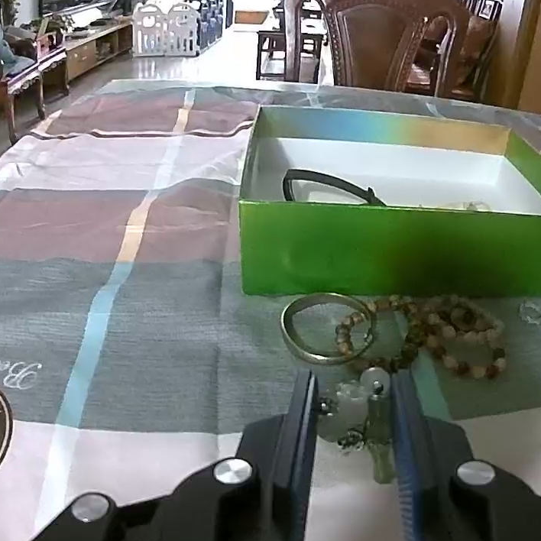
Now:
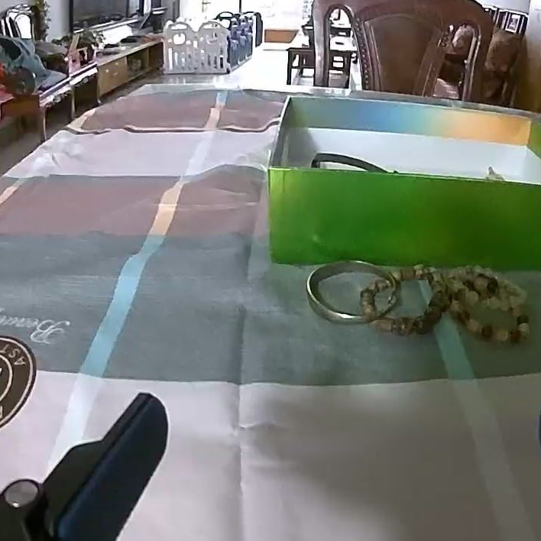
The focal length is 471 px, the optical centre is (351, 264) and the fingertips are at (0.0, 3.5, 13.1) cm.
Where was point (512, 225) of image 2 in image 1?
[490, 254]
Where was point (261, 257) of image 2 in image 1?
[233, 288]
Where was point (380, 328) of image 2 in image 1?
[356, 369]
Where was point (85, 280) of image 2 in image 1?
[55, 317]
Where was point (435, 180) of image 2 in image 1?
[411, 212]
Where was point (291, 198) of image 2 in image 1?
[263, 231]
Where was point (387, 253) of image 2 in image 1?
[363, 281]
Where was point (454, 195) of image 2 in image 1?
[431, 226]
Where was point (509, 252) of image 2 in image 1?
[485, 278]
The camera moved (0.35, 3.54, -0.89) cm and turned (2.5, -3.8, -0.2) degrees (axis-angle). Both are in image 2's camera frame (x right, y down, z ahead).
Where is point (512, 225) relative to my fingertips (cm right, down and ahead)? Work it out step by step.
In image 1: (490, 254)
Lens distortion: small
Corrected for the turn = (490, 254) rotated by (-2.5, 3.8, 0.2) degrees = (525, 275)
Parallax in y = 275 - 225 = 50 px
Pixels from centre = 275 - 264 = 11 px
Depth = (focal length * move down - pixels from centre * move ahead) / parallax = (471 * 3.54 - 11 * (-0.89)) / 50 = (1667.34 - (-9.79)) / 50 = 1677.13 / 50 = 33.5 cm
Right of the camera ≈ 12.0 cm
Down from the camera ≈ -2.9 cm
Offset = (right, down, depth) - fingertips = (12.0, -2.9, 33.5) - (0.0, 3.5, 13.1) = (12.0, -6.4, 20.4) cm
Would closing now pinch that exact spot? no
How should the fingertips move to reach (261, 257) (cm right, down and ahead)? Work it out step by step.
In image 1: (233, 288)
Lens distortion: small
Corrected for the turn = (233, 288) rotated by (-2.5, 3.8, 0.2) degrees = (265, 308)
Parallax in y = 308 - 257 = 51 px
Pixels from centre = 308 - 264 = 44 px
Depth = (focal length * move down - pixels from centre * move ahead) / parallax = (471 * 3.54 - 44 * (-0.89)) / 51 = (1667.34 - (-39.16)) / 51 = 1706.5 / 51 = 33.5 cm
Right of the camera = (x - centre x) * depth / focal length = (261 - 351) * 33.5 / 471 = -6.4 cm
Down from the camera = (y - centre y) * depth / focal length = (257 - 264) * 33.5 / 471 = -0.5 cm
Offset = (right, down, depth) - fingertips = (-6.4, -0.5, 33.5) - (0.0, 3.5, 13.1) = (-6.4, -4.0, 20.4) cm
Would closing now pinch that exact spot? no
